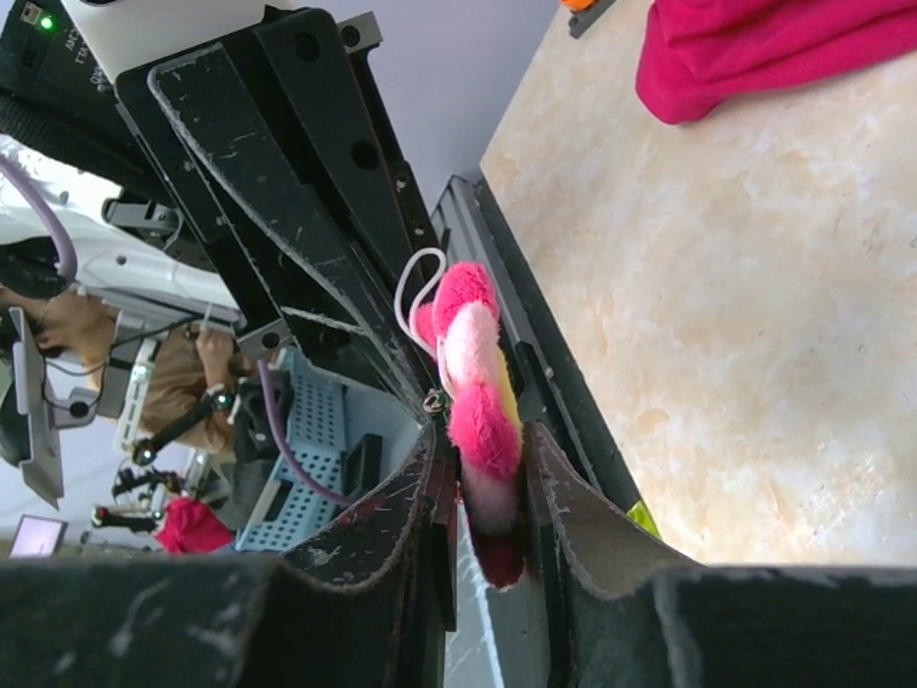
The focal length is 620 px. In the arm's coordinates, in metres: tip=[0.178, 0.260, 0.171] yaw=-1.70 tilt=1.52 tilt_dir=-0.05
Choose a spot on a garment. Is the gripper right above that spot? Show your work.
Garment: at (725, 46)
Where the gripper would land: (880, 544)
Error right in the image ~ 0.027 m (as if seen from straight overhead; perspective puts the point's pixel left of the landing spot)
Error up in the image ~ 0.258 m
Image right, in the arm's axes = (cos(yaw), sin(yaw)) = (cos(-1.70), sin(-1.70)) = (-0.129, -0.992)
Image up, in the arm's axes = (-sin(yaw), cos(yaw)) = (0.992, -0.129)
Move = error right * image right + error up * image up = 0.027 * (-0.129, -0.992) + 0.258 * (0.992, -0.129) = (0.252, -0.060) m
Goal = tip + move = (0.178, 0.260) + (0.252, -0.060) = (0.430, 0.200) m
Distance to move = sqrt(0.252**2 + (-0.060)**2) = 0.259 m
Lined up (within 0.02 m)? 0.259 >= 0.02, so no
